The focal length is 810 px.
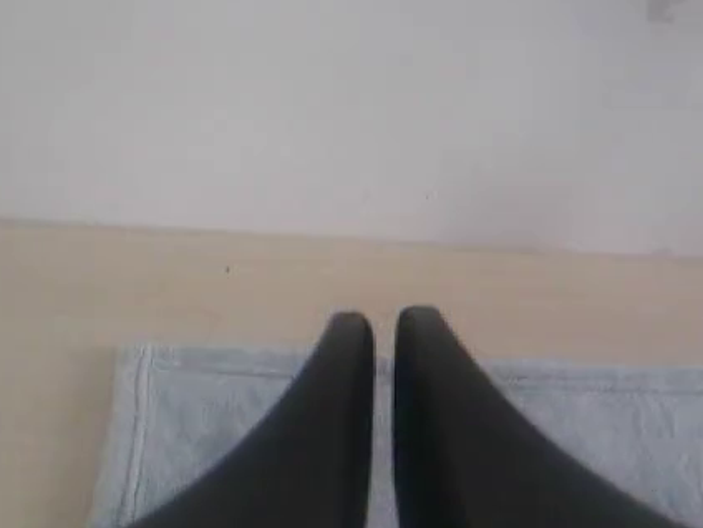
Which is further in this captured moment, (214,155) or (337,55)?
(214,155)

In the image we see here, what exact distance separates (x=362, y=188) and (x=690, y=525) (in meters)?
0.34

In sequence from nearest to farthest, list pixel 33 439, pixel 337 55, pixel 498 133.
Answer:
pixel 33 439
pixel 337 55
pixel 498 133

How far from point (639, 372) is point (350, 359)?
562mm

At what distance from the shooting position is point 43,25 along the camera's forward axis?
1.877 ft

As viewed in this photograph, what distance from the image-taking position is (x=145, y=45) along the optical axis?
1.919ft

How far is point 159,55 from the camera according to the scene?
59.0 centimetres

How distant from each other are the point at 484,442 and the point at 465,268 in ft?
2.04

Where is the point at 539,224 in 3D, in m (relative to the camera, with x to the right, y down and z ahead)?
(0.166, -0.034, 0.712)

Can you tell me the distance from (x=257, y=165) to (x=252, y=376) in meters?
0.18

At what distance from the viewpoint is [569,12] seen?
1.912 feet

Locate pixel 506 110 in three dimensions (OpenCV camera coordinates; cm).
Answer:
(12.3, -12.1, 63.4)

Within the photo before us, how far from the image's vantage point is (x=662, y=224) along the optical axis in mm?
718

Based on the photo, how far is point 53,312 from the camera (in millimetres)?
605

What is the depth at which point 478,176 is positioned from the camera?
67.5 cm

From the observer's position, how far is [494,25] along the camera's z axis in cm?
58.7

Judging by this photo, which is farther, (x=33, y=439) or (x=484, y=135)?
(x=484, y=135)

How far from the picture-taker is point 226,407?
55.2 centimetres

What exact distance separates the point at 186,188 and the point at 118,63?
0.12 metres

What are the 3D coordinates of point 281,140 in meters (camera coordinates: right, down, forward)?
(-0.056, -0.098, 0.642)

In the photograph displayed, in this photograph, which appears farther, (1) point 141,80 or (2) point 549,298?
(2) point 549,298

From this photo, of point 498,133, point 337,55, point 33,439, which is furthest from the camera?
point 498,133

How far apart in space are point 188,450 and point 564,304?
32.5 cm
